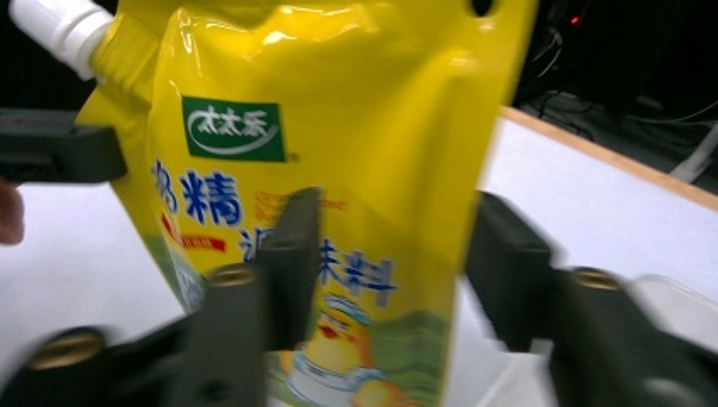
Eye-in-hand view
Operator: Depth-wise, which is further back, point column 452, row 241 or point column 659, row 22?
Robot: point column 659, row 22
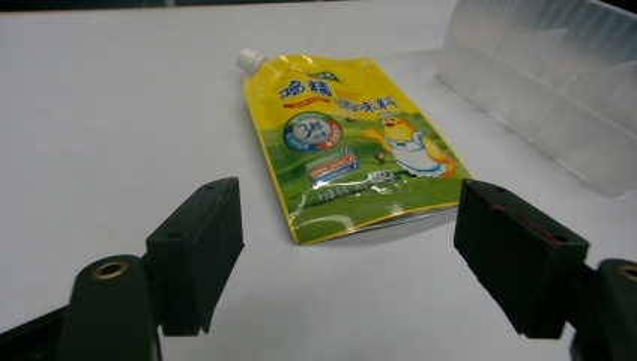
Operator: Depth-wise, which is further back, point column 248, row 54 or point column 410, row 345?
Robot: point column 248, row 54
